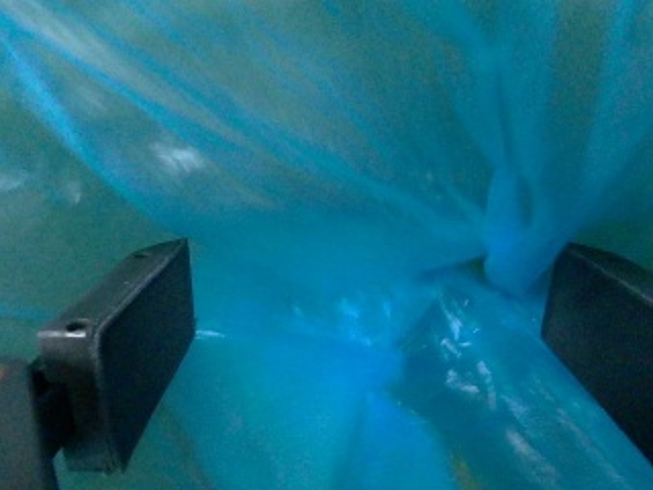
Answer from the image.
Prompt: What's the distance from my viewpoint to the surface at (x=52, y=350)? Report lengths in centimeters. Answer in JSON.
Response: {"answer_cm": 6.2}

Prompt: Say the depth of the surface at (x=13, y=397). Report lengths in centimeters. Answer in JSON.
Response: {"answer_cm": 5.6}

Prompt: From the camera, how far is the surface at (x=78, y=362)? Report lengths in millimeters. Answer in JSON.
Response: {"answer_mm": 63}

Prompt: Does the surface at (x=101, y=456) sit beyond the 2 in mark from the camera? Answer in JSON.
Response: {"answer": true}

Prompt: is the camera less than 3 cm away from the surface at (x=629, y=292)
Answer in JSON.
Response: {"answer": false}

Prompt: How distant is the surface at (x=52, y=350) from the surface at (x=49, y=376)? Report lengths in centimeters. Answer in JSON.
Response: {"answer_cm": 0.4}

